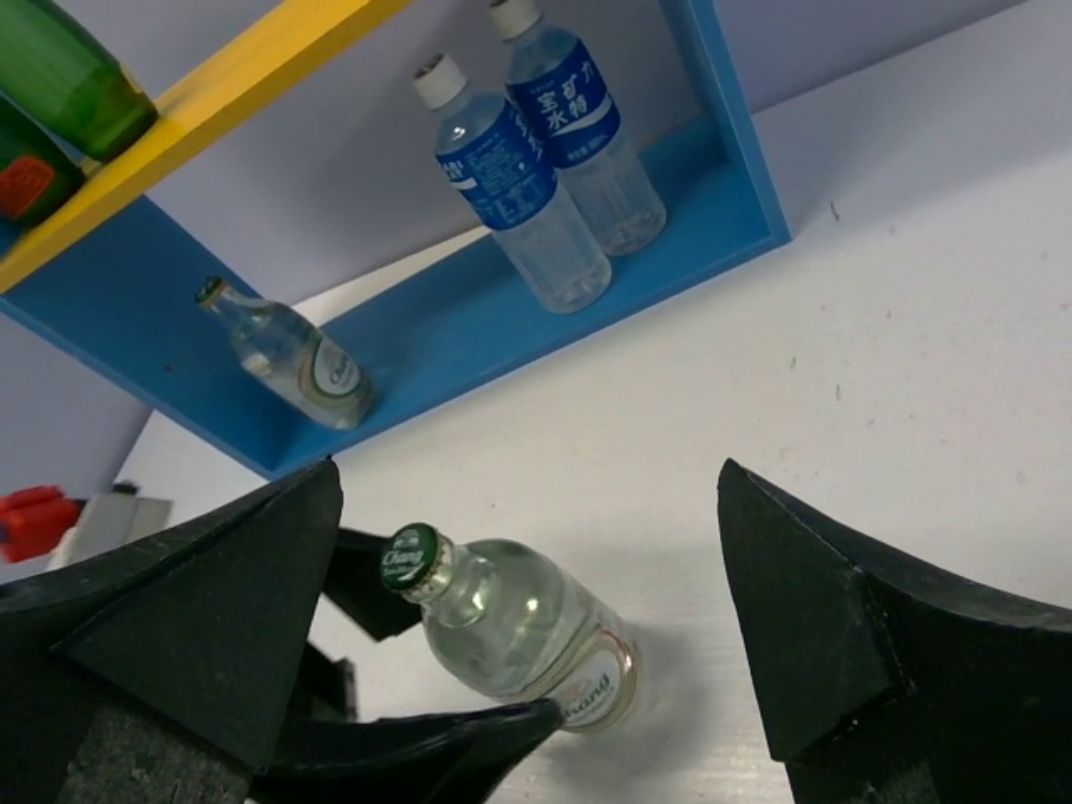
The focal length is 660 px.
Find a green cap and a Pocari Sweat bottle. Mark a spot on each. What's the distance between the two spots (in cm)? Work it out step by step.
Green cap: at (407, 561), depth ≈ 24.6 cm
Pocari Sweat bottle: at (493, 159), depth ≈ 43.0 cm
Difference across the image ≈ 21.8 cm
Depth difference = 43.0 − 24.6 = 18.4 cm
Total distance = √(difference across the image² + depth difference²) = √(21.8² + 18.4²) = 28.5 cm
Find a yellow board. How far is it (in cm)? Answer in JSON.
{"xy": [298, 34], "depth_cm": 38.9}
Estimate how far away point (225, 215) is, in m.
0.746
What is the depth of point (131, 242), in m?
0.567
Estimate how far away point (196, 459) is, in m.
0.736
